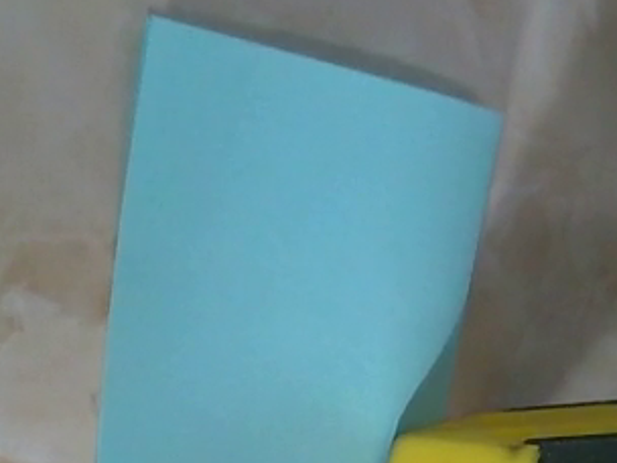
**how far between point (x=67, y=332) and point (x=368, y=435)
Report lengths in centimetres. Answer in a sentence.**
The distance separating point (x=67, y=332) and point (x=368, y=435) is roughly 8.2 centimetres.

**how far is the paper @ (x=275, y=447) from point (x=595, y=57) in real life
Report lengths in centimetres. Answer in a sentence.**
Measured in 3D, the distance from point (x=595, y=57) to the paper @ (x=275, y=447) is 14.9 centimetres.

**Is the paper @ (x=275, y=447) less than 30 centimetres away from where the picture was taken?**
Yep

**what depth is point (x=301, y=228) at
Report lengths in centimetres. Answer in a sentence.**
The camera sees point (x=301, y=228) at a depth of 17.4 centimetres.

